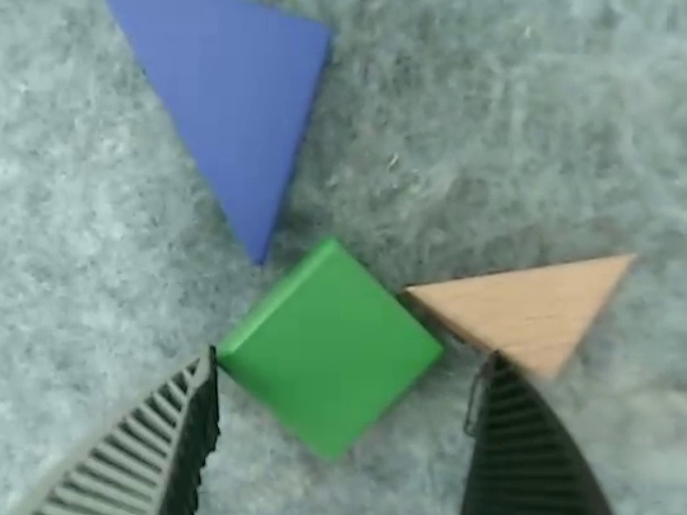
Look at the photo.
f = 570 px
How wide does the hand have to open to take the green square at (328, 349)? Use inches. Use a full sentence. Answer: In reality, the green square at (328, 349) is 1.4 in wide.
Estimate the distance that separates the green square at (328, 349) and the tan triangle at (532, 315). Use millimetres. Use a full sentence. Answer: The distance separating the green square at (328, 349) and the tan triangle at (532, 315) is roughly 43 mm.
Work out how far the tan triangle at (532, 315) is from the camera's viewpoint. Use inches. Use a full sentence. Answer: Measured from the camera, the tan triangle at (532, 315) is 4.7 in away.
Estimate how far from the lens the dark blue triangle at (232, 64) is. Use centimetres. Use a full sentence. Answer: Relative to the camera, the dark blue triangle at (232, 64) sits at a depth of 10.7 cm.
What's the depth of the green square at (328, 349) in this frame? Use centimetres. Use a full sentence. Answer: The distance from the camera to the green square at (328, 349) is 11.9 cm.
